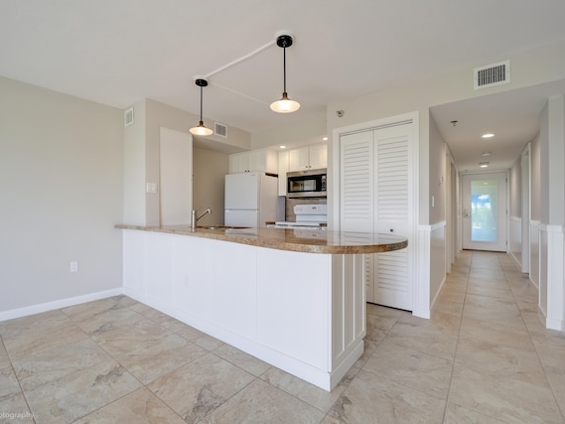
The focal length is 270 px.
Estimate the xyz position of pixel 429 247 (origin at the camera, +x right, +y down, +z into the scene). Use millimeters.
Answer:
(1522, 372, 2836)

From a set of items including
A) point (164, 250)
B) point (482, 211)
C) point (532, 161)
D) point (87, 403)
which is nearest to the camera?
point (87, 403)

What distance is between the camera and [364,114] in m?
3.17

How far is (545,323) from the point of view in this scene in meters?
2.63

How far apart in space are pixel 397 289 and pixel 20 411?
320 cm

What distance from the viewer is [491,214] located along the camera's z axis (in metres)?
7.55

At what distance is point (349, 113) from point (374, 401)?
2891 millimetres

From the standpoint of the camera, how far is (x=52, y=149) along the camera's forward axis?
118 inches

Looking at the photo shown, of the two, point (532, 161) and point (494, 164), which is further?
point (494, 164)

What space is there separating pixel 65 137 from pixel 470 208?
9.29 meters

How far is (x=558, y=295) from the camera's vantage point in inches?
100

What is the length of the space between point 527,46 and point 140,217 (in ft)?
13.9

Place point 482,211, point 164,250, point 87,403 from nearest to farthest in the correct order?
point 87,403
point 164,250
point 482,211

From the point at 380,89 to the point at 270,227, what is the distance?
1985mm

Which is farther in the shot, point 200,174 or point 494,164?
point 494,164

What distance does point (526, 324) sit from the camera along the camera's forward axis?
268cm

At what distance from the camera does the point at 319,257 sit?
1643 millimetres

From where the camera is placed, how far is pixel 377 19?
1.96m

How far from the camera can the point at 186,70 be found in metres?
2.66

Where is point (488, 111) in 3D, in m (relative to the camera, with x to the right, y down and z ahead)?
(2.19, -1.07, 2.93)

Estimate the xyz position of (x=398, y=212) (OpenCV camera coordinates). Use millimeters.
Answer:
(1281, 11, 3012)

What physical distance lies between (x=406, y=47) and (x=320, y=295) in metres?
2.16

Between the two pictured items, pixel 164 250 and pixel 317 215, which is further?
pixel 317 215
